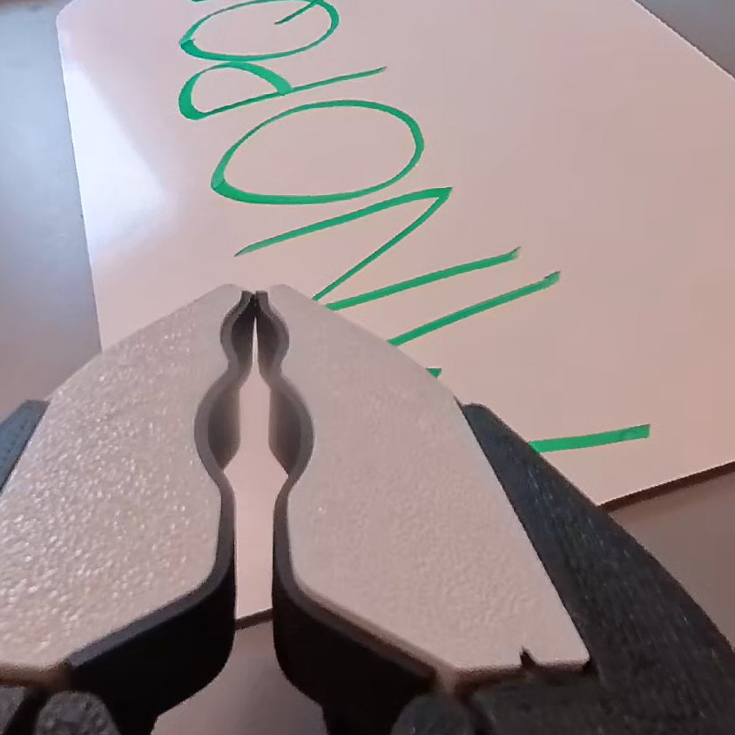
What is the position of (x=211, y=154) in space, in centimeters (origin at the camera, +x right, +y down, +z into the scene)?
(-6.3, -8.1, 25.6)

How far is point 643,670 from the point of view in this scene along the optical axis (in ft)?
0.230

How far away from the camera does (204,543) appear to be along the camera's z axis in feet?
0.243

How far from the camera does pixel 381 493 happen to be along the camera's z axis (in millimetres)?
84

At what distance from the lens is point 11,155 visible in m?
0.262

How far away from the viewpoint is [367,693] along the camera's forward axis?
72mm

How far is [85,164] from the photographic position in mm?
257

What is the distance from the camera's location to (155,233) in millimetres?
233

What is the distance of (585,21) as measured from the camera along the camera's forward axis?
0.945 feet

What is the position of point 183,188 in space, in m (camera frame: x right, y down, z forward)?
(-0.070, -0.066, 0.245)

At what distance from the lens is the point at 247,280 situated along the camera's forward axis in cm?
21.9
